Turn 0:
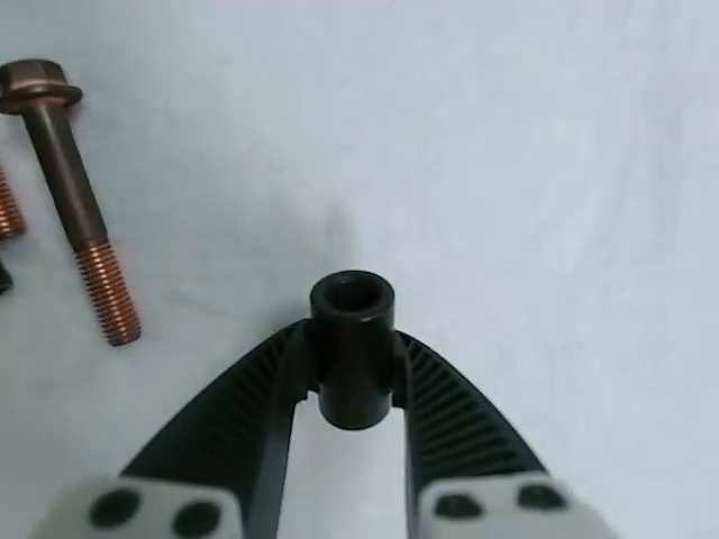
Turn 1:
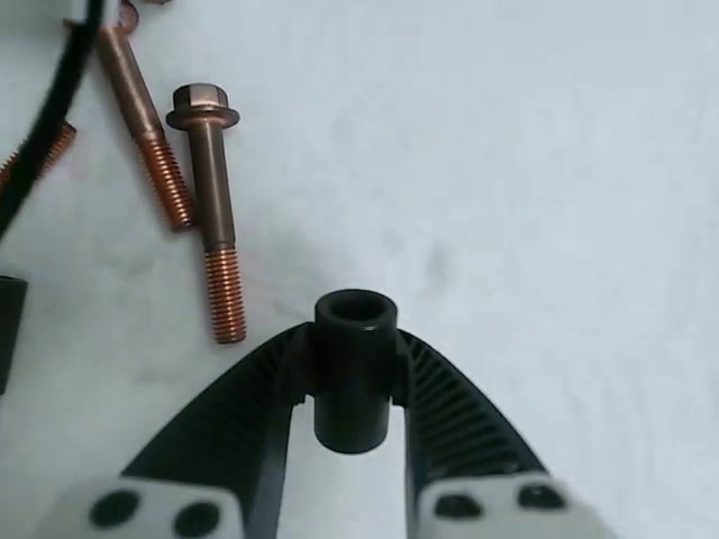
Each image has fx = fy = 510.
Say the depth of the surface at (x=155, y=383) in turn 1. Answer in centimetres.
15.4 centimetres
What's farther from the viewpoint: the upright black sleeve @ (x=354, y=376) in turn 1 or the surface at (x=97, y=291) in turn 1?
the surface at (x=97, y=291) in turn 1
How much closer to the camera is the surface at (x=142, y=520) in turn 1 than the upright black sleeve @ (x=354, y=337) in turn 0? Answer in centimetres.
4.5 centimetres
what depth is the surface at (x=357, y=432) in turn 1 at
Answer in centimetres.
12.7 centimetres
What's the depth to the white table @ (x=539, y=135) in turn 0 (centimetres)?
13.9 centimetres
